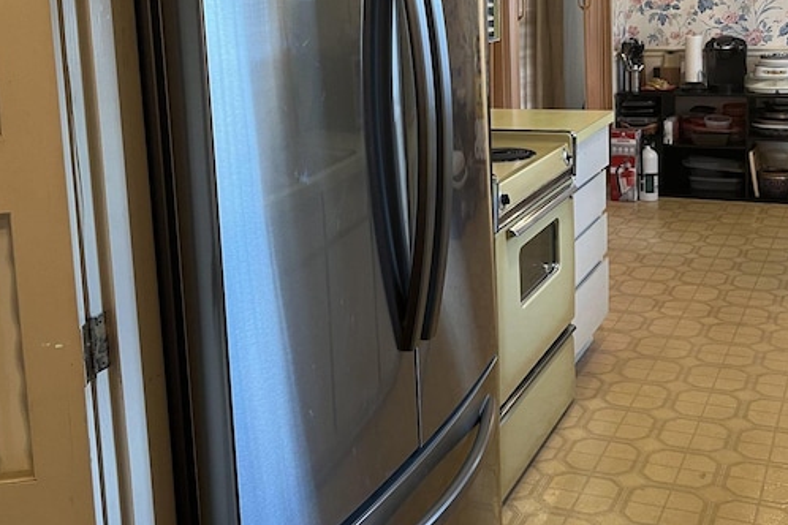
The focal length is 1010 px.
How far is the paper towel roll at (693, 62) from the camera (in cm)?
610.5
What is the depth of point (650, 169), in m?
5.980
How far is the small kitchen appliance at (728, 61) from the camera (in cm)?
606.6
